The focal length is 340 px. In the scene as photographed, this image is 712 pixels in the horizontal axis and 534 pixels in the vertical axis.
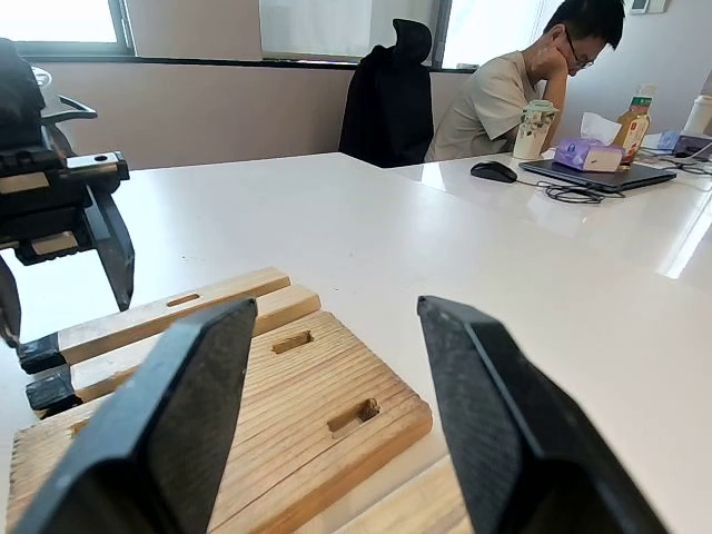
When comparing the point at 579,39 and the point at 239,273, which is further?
the point at 579,39

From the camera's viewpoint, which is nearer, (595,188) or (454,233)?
(454,233)

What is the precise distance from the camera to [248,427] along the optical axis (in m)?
0.199

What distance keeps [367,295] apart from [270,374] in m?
0.144

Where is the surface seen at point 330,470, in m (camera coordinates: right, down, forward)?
(-0.010, 0.095, 0.176)

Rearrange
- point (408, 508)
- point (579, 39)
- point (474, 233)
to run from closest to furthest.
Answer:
point (408, 508) → point (474, 233) → point (579, 39)

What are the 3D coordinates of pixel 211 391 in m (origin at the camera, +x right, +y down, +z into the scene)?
(-0.030, 0.023, 0.074)

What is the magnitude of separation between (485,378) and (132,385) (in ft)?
0.214

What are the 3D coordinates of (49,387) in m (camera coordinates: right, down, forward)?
(-0.202, 0.068, 0.225)

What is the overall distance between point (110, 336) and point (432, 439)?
251 millimetres

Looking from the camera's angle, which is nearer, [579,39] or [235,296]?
[235,296]

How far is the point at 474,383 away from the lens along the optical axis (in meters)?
0.067

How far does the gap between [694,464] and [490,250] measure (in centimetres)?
27.6

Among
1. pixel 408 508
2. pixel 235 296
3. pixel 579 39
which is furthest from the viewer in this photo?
pixel 579 39

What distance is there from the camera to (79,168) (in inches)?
7.81

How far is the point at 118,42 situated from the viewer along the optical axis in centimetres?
107.9

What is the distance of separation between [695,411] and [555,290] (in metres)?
0.149

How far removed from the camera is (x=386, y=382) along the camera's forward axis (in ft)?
0.743

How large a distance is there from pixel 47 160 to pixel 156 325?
0.473 ft

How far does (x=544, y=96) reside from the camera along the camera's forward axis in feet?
3.283

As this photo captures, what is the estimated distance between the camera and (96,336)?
10.32 inches

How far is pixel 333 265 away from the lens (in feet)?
1.304

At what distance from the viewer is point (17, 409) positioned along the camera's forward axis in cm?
22.7
